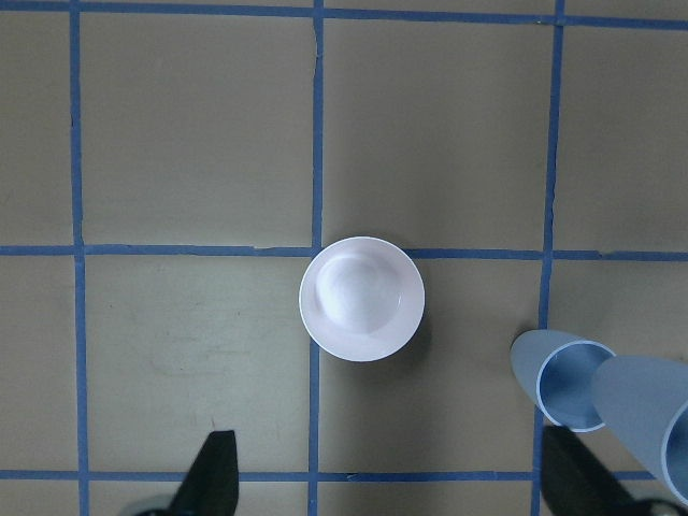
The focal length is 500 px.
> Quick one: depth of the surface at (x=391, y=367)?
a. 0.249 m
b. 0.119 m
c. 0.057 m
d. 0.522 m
d
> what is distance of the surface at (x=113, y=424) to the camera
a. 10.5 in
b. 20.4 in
b
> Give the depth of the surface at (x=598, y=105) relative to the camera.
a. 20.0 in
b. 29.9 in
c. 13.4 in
a
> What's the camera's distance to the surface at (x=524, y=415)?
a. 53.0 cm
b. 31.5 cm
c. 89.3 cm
a
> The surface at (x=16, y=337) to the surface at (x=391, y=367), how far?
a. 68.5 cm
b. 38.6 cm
b
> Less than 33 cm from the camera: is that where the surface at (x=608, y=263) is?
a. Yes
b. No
b
